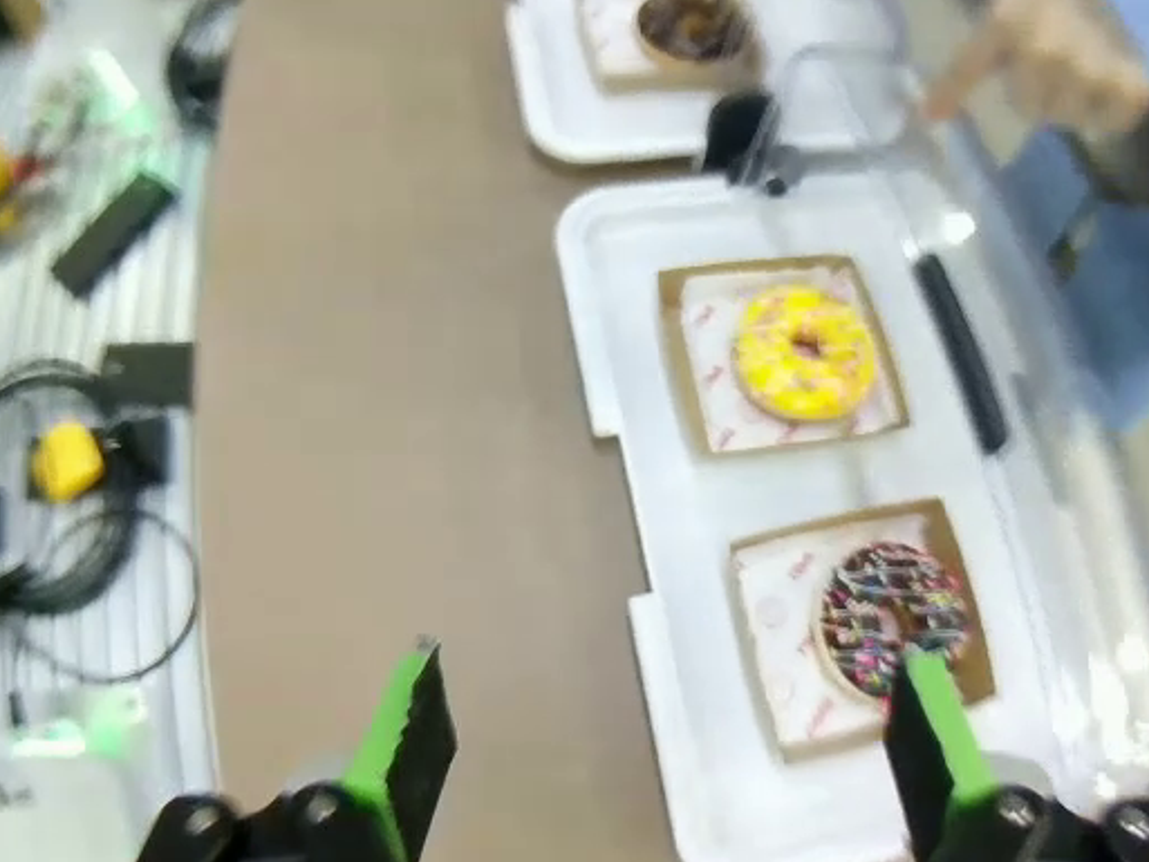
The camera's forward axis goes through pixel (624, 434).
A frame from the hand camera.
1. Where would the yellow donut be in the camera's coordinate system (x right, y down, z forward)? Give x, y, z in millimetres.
[115, -56, 503]
